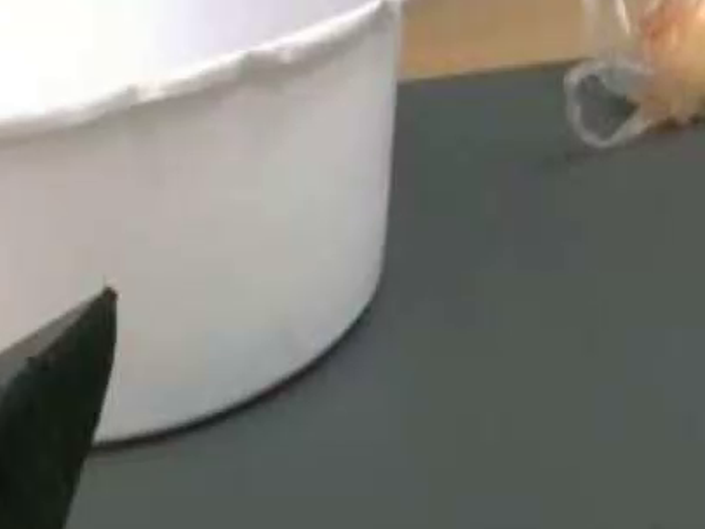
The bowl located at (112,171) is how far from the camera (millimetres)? around 229 millimetres
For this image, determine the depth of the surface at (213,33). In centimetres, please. around 41.5 centimetres
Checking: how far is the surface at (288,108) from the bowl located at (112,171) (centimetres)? around 5.2 centimetres
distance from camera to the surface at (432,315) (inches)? around 12.6 inches
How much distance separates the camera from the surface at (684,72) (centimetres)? around 44.5 centimetres
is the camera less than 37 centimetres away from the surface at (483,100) no
